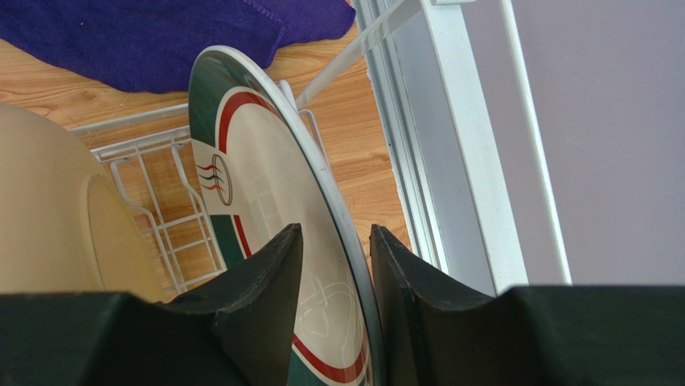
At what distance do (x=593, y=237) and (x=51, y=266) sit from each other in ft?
1.038

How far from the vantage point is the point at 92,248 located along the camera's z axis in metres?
0.118

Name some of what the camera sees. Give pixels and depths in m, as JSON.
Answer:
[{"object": "metal frame rail", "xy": [476, 145], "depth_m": 0.106}]

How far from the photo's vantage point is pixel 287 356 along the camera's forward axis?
0.110m

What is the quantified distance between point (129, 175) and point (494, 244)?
0.302 metres

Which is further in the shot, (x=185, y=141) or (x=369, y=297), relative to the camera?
(x=185, y=141)

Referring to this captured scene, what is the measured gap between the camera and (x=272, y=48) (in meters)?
0.313

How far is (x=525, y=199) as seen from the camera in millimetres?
304

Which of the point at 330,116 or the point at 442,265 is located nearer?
the point at 330,116

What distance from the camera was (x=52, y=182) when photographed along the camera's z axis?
11.5 centimetres

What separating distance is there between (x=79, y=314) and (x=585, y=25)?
0.296m

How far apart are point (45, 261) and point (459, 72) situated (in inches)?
5.28

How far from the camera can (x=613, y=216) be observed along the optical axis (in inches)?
9.51

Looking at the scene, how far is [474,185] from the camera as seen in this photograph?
0.345 ft

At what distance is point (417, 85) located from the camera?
1.335 feet

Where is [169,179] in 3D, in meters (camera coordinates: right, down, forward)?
(-0.152, -0.010, 0.309)

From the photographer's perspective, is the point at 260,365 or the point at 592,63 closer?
the point at 260,365

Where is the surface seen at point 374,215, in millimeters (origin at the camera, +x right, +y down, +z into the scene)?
(38, 27, 370)
